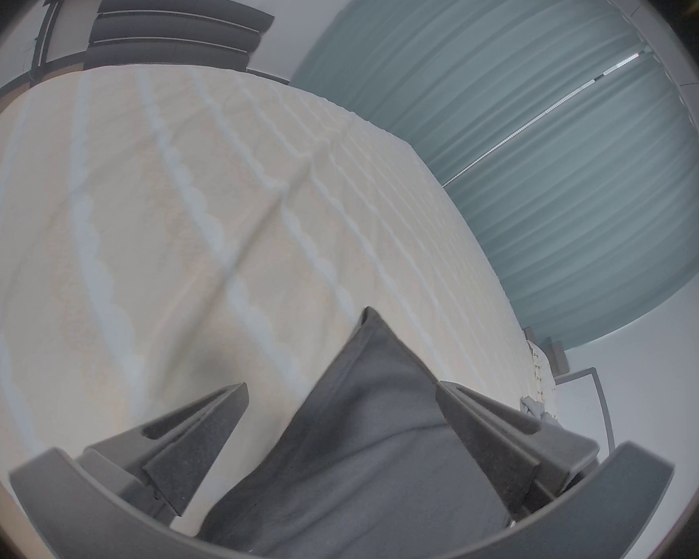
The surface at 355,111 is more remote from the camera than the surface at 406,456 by 1143 mm.
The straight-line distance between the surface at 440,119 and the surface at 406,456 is 1595 mm.
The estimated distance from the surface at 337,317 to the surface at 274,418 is 89 mm.
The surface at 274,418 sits 101 mm from the camera.
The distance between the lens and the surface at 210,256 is 115 mm.
